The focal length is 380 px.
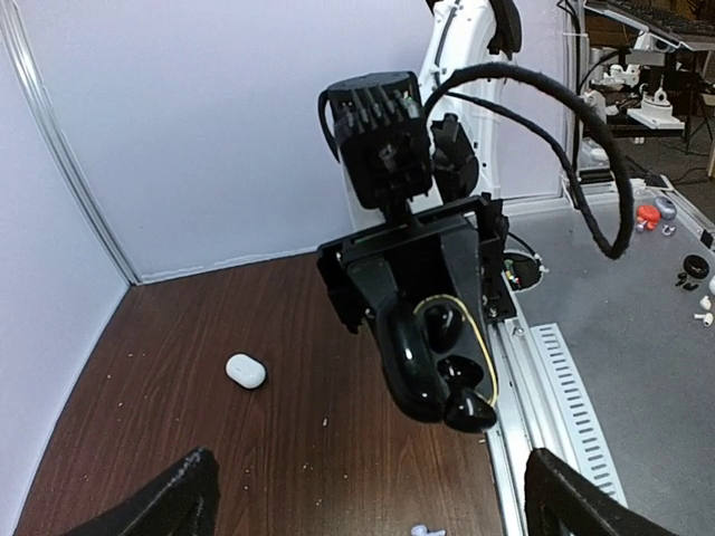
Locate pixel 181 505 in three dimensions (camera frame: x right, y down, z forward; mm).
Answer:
(-44, 54, 71)

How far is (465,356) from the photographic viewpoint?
5.35 inches

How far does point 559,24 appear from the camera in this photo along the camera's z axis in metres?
0.485

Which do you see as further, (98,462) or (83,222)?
(83,222)

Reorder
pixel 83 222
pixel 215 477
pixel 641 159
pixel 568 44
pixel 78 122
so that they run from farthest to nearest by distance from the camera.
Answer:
1. pixel 641 159
2. pixel 83 222
3. pixel 78 122
4. pixel 568 44
5. pixel 215 477

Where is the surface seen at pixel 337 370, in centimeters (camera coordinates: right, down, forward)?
(-3.9, 12.0, 48.7)

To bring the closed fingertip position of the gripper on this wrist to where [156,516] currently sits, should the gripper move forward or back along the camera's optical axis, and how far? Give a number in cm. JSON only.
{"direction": "back", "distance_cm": 3.2}

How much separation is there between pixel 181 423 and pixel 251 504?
172mm

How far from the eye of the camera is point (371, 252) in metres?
0.191

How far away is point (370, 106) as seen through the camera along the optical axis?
0.135 m

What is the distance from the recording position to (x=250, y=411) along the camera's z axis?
0.459 metres

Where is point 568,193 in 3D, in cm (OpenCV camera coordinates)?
(40.2, -17.2, 66.7)

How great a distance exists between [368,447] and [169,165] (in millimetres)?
626

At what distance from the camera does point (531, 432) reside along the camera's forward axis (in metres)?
0.361

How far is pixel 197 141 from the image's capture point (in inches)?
24.65

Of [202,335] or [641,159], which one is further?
[641,159]

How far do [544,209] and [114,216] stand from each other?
920 millimetres

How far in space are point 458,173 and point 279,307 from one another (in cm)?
40.8

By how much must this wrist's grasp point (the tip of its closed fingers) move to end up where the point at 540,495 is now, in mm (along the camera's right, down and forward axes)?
(44, 3, -13)

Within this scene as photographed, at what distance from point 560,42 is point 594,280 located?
0.414m

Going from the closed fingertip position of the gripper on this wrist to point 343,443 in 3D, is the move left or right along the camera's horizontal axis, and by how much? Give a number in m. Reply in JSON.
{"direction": "left", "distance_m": 0.028}

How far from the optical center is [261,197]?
706 millimetres

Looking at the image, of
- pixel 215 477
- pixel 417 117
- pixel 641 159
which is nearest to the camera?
pixel 215 477

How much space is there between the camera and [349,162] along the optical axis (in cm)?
15.0

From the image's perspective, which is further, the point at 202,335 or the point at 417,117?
the point at 202,335

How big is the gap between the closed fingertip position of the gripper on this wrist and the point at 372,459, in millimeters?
322

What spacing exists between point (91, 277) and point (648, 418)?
1.011 meters
